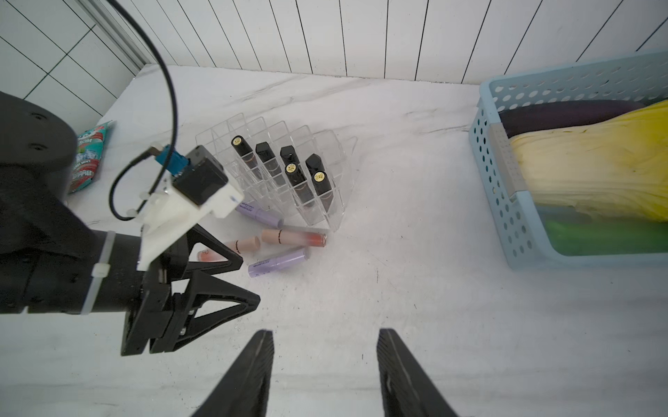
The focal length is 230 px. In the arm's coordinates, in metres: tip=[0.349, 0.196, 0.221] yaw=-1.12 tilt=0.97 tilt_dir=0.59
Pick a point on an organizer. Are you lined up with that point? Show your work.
Organizer: pixel (336, 144)
Where the gripper would land if lowered vertically: (357, 343)
Offset right in the image ≈ -0.021 m
Offset up in the image ≈ 0.274 m
Image right, in the arm's axes = (cos(yaw), sin(yaw)) = (cos(-1.12), sin(-1.12)) = (0.436, -0.900)
Image up, in the arm's axes = (-sin(yaw), cos(yaw)) = (0.900, 0.436)
Move = offset right · image right + offset up · image up = -0.021 · (0.436, -0.900) + 0.274 · (0.900, 0.436) = (0.237, 0.138) m
Goal = tip + move = (0.349, 0.196) + (0.237, 0.138) = (0.586, 0.334) m
Length of the move = √(0.237² + 0.138²) = 0.274 m
Lined up (within 0.02 m)? 0.274 ≥ 0.02, so no
